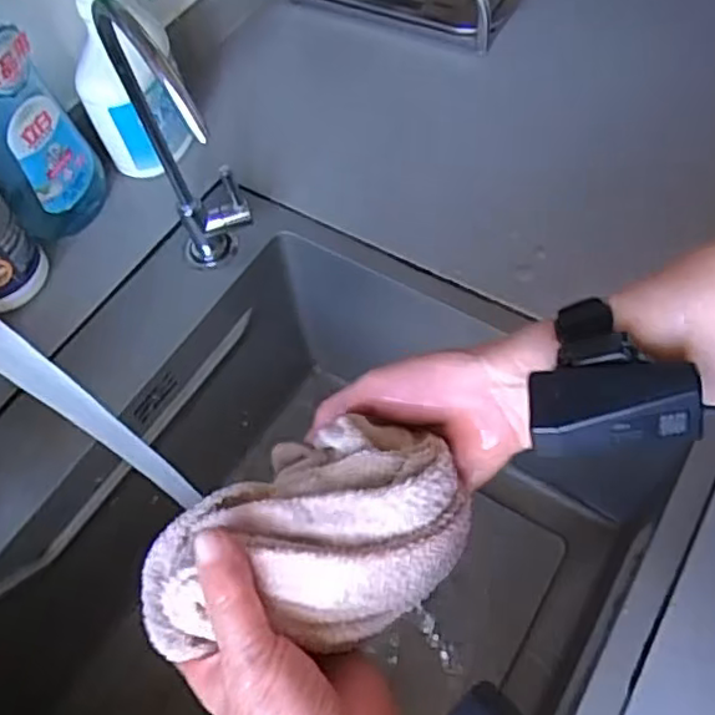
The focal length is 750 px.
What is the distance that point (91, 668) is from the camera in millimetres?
680

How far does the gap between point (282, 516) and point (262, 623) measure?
0.147 ft

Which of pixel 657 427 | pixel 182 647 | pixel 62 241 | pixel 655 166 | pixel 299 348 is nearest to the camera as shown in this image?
pixel 657 427

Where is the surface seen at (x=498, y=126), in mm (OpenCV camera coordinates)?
(246, -401, 1269)

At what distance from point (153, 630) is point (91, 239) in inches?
15.56

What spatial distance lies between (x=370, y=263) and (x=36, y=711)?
0.45 meters

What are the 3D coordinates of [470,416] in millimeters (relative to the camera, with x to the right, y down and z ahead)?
(56, 29, 370)

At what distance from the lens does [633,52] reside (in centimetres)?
124.8

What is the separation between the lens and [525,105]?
124.7 centimetres

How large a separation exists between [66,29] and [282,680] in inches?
21.74

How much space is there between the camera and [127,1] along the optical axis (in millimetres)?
570

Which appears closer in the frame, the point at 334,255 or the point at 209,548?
the point at 209,548

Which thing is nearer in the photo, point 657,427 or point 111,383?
point 657,427

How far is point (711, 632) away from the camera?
0.42 metres

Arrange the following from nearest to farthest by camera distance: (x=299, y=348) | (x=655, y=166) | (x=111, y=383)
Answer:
(x=111, y=383) < (x=299, y=348) < (x=655, y=166)

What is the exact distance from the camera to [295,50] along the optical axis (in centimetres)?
76.9

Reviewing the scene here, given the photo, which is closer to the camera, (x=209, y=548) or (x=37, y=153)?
(x=209, y=548)

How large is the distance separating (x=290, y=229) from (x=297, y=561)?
0.35 metres

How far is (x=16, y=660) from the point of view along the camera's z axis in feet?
2.13

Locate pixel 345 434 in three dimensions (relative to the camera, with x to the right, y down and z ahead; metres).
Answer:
(-0.005, 0.036, 0.357)

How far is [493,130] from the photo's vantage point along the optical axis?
127.4 centimetres

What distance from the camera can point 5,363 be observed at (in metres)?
0.26
